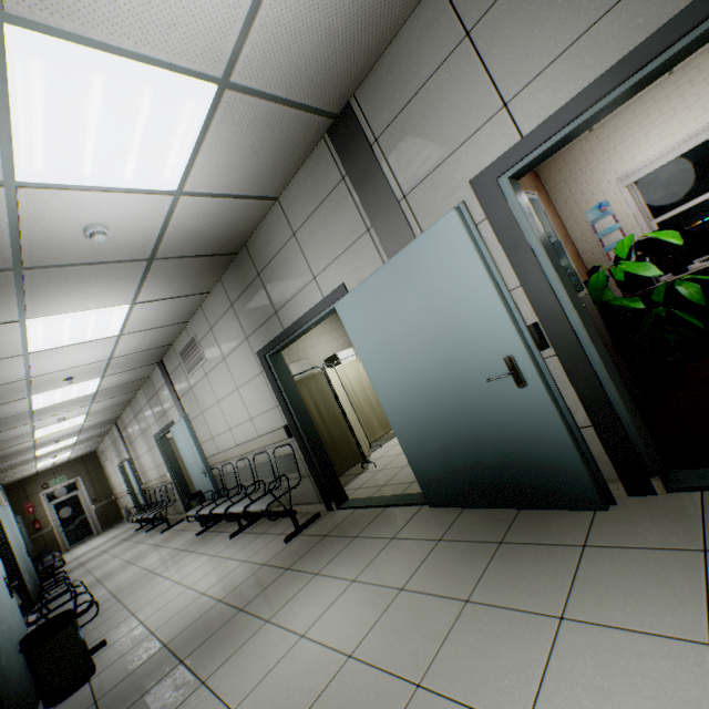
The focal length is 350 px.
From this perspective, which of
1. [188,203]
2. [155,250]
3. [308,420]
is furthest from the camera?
[308,420]

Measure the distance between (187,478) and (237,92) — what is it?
8.86 metres

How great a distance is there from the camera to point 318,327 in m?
9.73

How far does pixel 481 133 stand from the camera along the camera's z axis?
2184 millimetres

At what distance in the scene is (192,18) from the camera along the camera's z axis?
1.74 metres

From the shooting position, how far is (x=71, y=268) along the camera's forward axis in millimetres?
3123

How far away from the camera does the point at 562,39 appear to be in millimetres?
1821

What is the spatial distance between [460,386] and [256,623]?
7.72 feet

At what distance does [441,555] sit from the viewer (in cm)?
244

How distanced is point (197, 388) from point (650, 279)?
658 cm

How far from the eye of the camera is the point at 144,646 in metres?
3.15

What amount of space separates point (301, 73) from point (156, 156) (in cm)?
112

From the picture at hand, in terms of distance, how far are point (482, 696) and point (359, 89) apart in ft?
11.8

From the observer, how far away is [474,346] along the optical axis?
2.37m

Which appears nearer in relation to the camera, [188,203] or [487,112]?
[487,112]

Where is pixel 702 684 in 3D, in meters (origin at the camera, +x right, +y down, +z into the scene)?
(1.12, 1.06, 1.14)

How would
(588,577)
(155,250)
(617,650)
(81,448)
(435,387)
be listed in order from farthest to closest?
(81,448), (155,250), (435,387), (588,577), (617,650)

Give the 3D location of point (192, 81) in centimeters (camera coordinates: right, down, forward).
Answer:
(-93, -156, 203)

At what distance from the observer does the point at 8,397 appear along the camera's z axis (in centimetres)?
527

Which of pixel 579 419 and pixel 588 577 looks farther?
pixel 579 419

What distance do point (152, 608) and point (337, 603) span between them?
2.81m

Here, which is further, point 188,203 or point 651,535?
point 188,203

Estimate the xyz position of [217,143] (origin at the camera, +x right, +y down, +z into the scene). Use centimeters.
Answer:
(-98, -151, 254)
